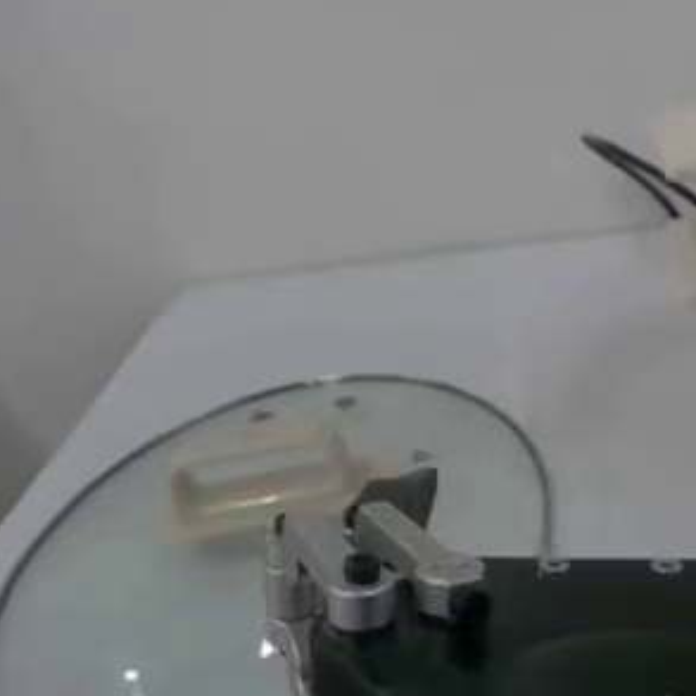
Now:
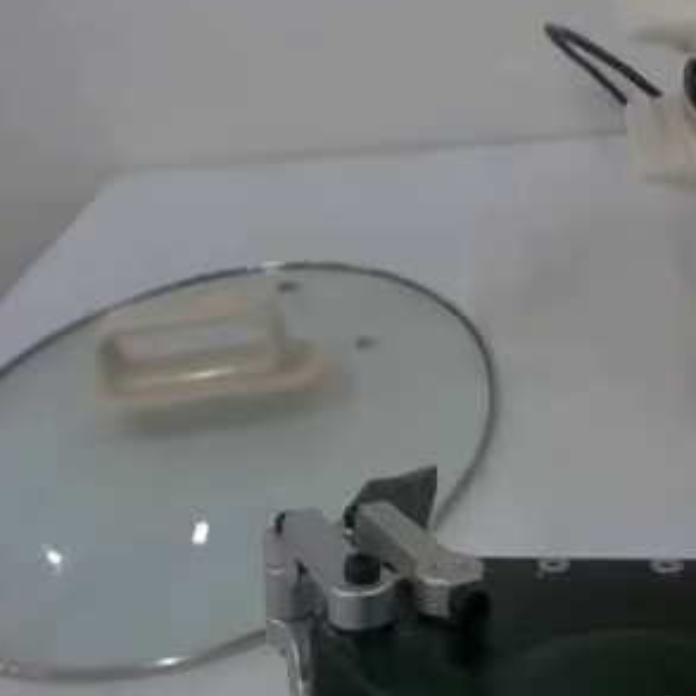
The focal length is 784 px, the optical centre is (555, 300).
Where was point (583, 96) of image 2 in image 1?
[620, 191]
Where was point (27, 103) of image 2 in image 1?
[101, 227]
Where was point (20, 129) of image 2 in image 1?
[95, 251]
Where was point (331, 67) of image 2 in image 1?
[380, 180]
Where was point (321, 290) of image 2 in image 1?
[378, 403]
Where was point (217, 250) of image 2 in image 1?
[278, 363]
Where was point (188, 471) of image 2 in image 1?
[259, 596]
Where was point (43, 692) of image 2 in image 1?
out of view
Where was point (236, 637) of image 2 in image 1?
out of view
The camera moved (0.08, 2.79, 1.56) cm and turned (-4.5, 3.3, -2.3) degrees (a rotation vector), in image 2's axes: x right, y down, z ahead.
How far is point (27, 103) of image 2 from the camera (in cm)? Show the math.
Same point in image 1: (101, 227)
Lens distortion: too large to triangulate
Depth ≈ 61.7 cm
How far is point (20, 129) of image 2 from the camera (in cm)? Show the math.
Same point in image 1: (95, 251)
Lens distortion: too large to triangulate
Depth ≈ 62.8 cm
